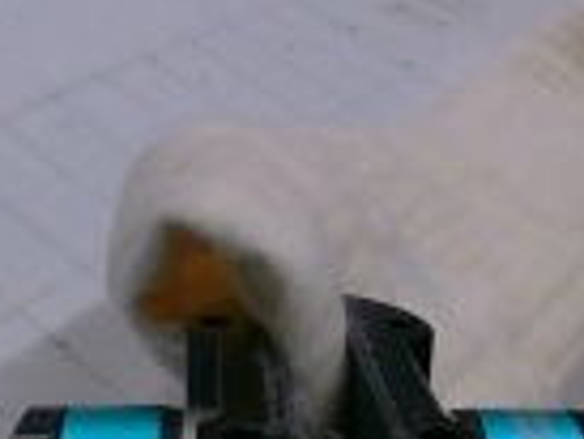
Camera-to-surface at x=326, y=402 range?
A. 2.1 inches
B. 1.1 inches
C. 4.0 inches
C
Camera-to-surface at x=74, y=236 range?
A. 4.1 inches
B. 2.1 inches
C. 8.0 inches
C
Camera-to-surface at x=304, y=6 range?
A. 12.8 inches
B. 2.8 inches
C. 6.0 inches
A
Camera-to-surface at x=364, y=330 range?
A. 3.0 inches
B. 6.0 inches
C. 4.2 inches
C
Camera-to-surface at x=453, y=78 range?
A. 1.4 inches
B. 6.0 inches
C. 2.9 inches
D. 12.7 inches
D
Camera-to-surface at x=112, y=343 range?
A. 7.2 inches
B. 15.4 inches
A
How far into the scene is the surface at x=44, y=236, counting from the camera?
A. 7.9 inches
B. 11.6 inches
A
How far from the surface at x=74, y=236 is the surface at x=304, y=6?
A. 13.0 inches
B. 6.0 inches
B
